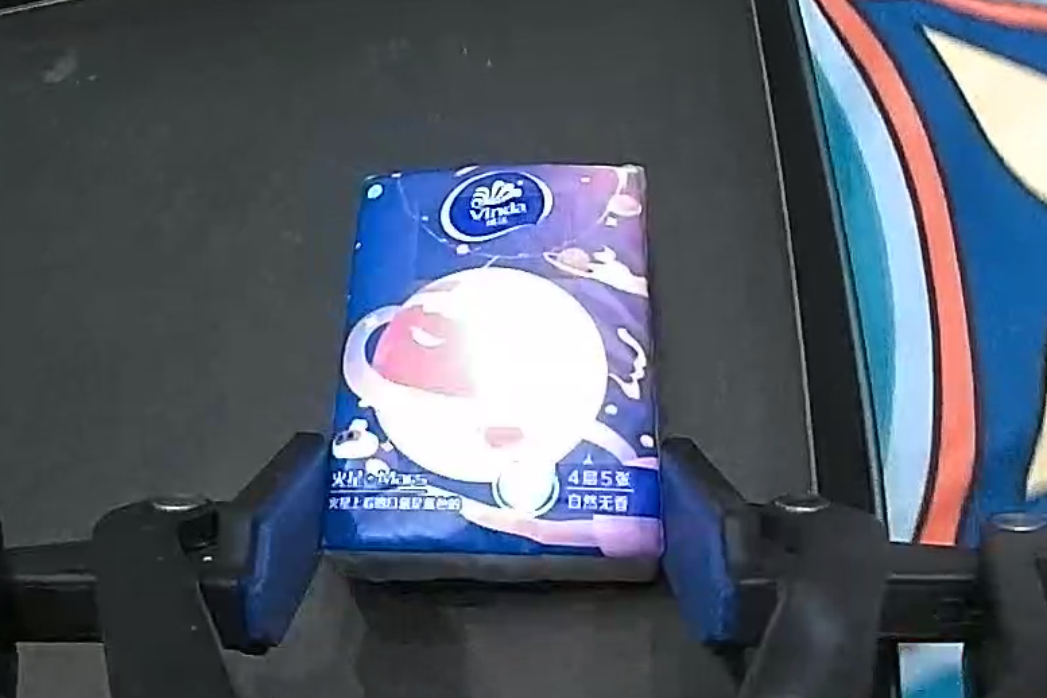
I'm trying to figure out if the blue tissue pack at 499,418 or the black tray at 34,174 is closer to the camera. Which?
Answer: The blue tissue pack.
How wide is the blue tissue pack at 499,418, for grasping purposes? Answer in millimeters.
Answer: 42 mm.
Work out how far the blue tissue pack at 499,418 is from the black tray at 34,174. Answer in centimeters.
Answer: 16 cm.
